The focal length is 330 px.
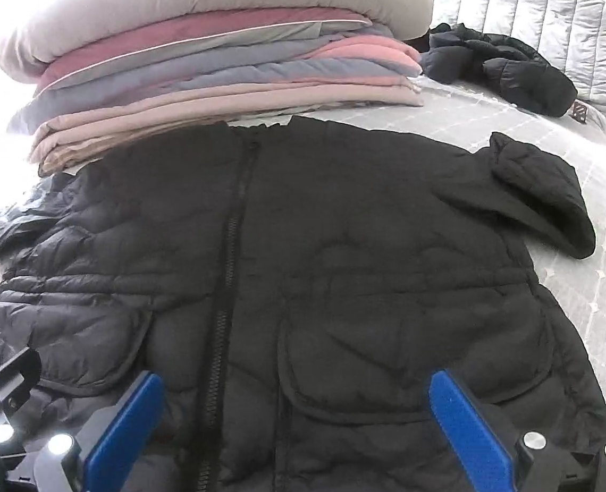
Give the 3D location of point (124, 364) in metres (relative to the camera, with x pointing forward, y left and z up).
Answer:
(0.193, 0.126, -0.080)

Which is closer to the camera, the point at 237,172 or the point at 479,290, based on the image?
the point at 479,290

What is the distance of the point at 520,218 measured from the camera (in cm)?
32.1

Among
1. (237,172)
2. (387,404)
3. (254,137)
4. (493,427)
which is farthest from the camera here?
(254,137)

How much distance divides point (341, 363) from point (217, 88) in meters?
0.579

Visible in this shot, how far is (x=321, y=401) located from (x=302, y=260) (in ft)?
0.452

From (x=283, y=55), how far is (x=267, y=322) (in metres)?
0.578

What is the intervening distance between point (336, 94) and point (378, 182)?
1.131 ft

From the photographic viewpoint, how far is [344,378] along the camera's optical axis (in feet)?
0.615

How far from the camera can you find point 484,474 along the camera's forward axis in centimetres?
6.2

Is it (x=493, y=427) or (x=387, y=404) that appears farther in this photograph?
(x=387, y=404)

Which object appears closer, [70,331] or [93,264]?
[70,331]

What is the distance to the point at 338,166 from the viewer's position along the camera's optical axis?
41.7 centimetres

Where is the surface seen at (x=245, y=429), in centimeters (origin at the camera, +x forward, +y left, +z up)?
(17.9, 3.6, -11.4)

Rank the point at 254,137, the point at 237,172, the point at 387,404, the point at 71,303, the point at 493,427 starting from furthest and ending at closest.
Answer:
the point at 254,137 > the point at 237,172 > the point at 71,303 > the point at 387,404 > the point at 493,427

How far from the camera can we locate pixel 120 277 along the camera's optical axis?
10.68 inches

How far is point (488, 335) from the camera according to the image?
0.198 m

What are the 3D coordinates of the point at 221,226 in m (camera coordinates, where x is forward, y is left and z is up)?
(0.324, 0.082, 0.021)

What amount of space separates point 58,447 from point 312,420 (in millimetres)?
151

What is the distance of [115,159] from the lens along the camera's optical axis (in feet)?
1.507

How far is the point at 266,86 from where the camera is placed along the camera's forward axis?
1.972ft

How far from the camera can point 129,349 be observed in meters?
0.202

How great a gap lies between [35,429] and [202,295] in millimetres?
180
